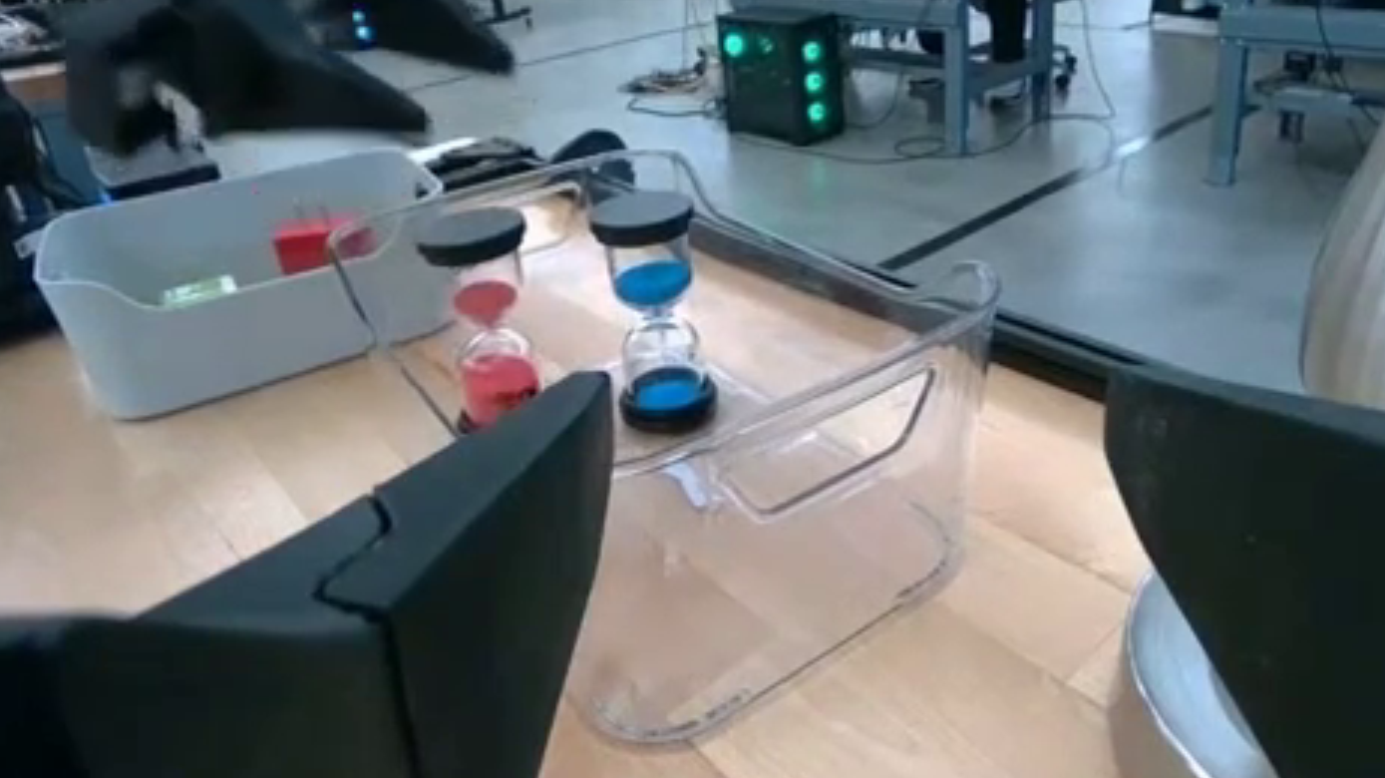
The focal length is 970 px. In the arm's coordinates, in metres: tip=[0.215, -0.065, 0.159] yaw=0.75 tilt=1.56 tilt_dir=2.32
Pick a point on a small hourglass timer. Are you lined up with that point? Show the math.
Small hourglass timer: pixel (641, 222)
Where the gripper would land if lowered straight down: below the image
Gap right in the image ~ -0.077 m
Gap up in the image ~ 0.287 m
Image right, in the arm's axes = (cos(yaw), sin(yaw)) = (cos(0.75), sin(0.75)) = (0.732, 0.682)
Image up, in the arm's axes = (-sin(yaw), cos(yaw)) = (-0.682, 0.732)
Move = gap right * image right + gap up * image up = -0.077 * (0.732, 0.682) + 0.287 * (-0.682, 0.732) = (-0.252, 0.158) m
Target = tip + move = (0.215, -0.065) + (-0.252, 0.158) = (-0.037, 0.093) m
Length of the move = sqrt((-0.252)**2 + 0.158**2) = 0.297 m
Lined up (within 0.02 m)? 0.297 >= 0.02, so no
